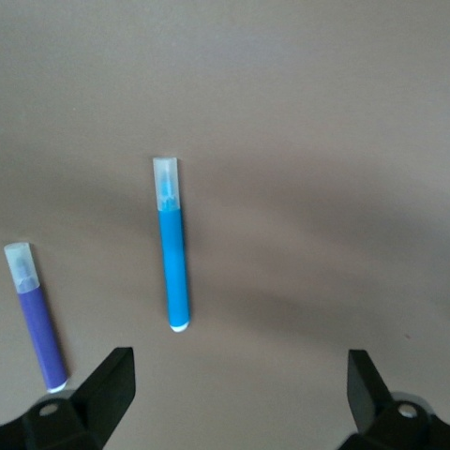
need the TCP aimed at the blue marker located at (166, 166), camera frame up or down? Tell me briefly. Up from the camera's view.
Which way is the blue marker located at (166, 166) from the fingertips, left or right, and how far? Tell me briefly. About 5.7 centimeters to the left.
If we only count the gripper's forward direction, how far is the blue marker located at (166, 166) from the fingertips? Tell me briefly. Roughly 8.9 centimeters.
